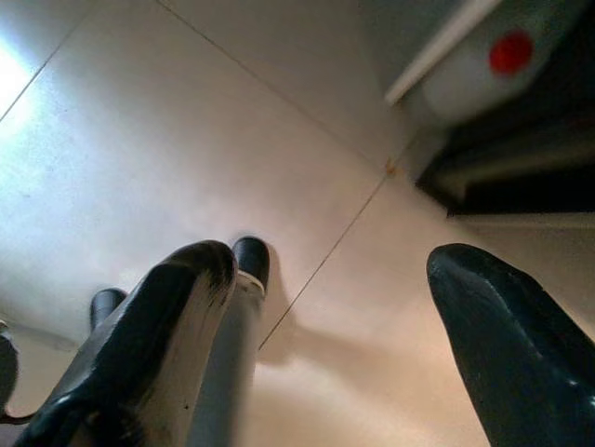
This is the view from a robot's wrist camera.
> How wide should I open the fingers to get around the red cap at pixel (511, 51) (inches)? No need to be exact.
2 inches
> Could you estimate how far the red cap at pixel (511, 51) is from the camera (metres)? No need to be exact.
0.44 metres
